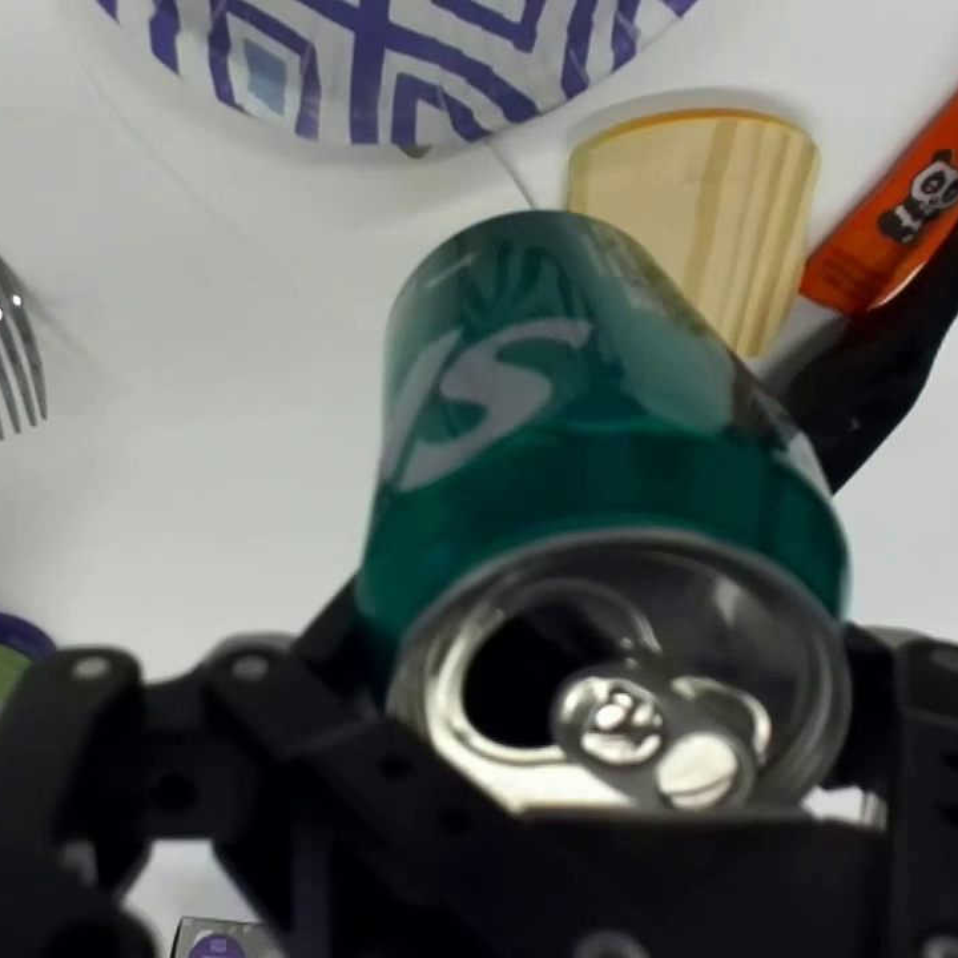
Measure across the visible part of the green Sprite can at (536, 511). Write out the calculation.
Physical size ≈ 5.7 cm
Edges: (373, 511), (833, 511)
Size in the image = 833 - 373 = 460 px
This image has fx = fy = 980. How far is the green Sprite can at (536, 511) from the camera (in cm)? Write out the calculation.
Distance = focal length · physical size / size in the image = 980 · 5.7 / 460 = 12.1 cm
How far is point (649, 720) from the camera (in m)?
0.12
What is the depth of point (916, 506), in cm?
31.2
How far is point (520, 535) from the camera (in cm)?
11.5
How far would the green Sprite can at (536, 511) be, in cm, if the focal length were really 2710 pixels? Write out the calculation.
Distance = focal length · physical size / size in the image = 2710 · 5.7 / 460 = 33.6 cm
